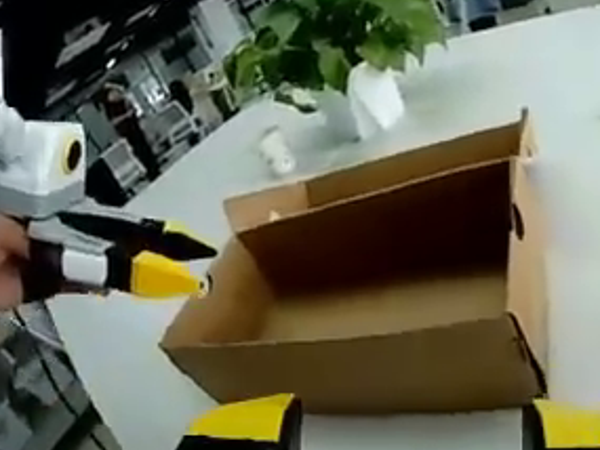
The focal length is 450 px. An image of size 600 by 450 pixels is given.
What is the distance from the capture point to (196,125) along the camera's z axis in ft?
18.095

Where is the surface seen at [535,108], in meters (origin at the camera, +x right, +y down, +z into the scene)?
(0.317, -0.160, 0.530)

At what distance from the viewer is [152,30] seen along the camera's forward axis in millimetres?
5700

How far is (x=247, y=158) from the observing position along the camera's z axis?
1.112 m

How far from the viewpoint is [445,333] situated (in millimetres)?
207

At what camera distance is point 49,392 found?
6.637ft

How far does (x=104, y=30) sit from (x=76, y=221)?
5989mm

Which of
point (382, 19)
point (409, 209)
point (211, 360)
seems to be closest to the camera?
point (211, 360)

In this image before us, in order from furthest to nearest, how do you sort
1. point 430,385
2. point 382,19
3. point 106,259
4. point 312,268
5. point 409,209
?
1. point 382,19
2. point 312,268
3. point 409,209
4. point 106,259
5. point 430,385

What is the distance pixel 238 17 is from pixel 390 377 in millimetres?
6279

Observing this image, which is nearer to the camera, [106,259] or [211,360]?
[106,259]

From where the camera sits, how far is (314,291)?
1.487ft

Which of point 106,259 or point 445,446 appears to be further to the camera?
point 106,259

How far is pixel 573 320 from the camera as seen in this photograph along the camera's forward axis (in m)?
0.256

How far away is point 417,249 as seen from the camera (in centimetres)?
37.5

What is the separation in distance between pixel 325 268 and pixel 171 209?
788mm

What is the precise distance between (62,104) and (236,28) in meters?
2.665

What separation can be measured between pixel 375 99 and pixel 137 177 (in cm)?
455.1

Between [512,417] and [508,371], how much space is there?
1.79 inches

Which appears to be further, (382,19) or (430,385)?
(382,19)

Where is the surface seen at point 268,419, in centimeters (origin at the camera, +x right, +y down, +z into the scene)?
(-0.9, 4.4, 9.6)

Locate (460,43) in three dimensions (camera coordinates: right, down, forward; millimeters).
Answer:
(408, -485, 1051)

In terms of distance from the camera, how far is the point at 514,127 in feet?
1.380
